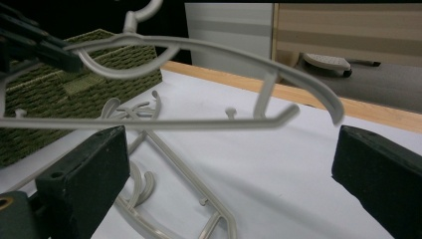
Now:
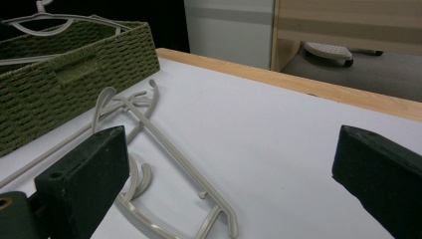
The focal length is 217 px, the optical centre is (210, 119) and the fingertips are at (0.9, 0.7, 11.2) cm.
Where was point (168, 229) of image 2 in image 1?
[171, 235]
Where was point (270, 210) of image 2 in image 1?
[268, 216]
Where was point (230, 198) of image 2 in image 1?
[229, 204]
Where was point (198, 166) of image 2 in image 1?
[199, 174]
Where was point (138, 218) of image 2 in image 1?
[142, 224]
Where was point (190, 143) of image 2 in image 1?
[191, 152]
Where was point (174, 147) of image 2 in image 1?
[176, 156]
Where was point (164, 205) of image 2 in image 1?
[167, 212]
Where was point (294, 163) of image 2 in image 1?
[292, 170]
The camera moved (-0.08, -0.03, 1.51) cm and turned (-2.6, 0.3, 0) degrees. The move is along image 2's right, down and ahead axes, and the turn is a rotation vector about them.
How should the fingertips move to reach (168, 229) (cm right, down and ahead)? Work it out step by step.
In image 1: (171, 235)
Lens distortion: small
Corrected for the turn = (171, 235) rotated by (2.6, -0.3, 0) degrees = (171, 223)
Shift in y = 223 - 229 = -6 px, too small to triangulate
Depth by eye: about 24.4 cm
Right of the camera = (x - centre x) * depth / focal length = (168 - 210) * 24.4 / 217 = -4.7 cm
Down from the camera = (y - centre y) * depth / focal length = (229 - 119) * 24.4 / 217 = 12.4 cm
From the fingertips = (right, down, depth) - fingertips = (-4.7, 12.4, 24.4) - (0.9, 0.7, 11.2) = (-5.6, 11.7, 13.2) cm
Would closing now pinch that exact spot? no
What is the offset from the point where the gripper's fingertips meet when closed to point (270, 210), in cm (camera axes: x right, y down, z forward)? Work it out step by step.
In image 1: (268, 216)
Lens distortion: small
Corrected for the turn = (268, 216) rotated by (2.6, -0.3, 0) degrees = (266, 204)
Shift in y = 204 - 210 = -6 px, too small to triangulate
Depth by eye: about 24.8 cm
Right of the camera = (x - centre x) * depth / focal length = (270 - 210) * 24.8 / 217 = 6.9 cm
Down from the camera = (y - centre y) * depth / focal length = (210 - 119) * 24.8 / 217 = 10.4 cm
From the fingertips = (right, down, depth) - fingertips = (6.9, 10.4, 24.8) - (0.9, 0.7, 11.2) = (6.0, 9.7, 13.6) cm
Would closing now pinch that exact spot? no
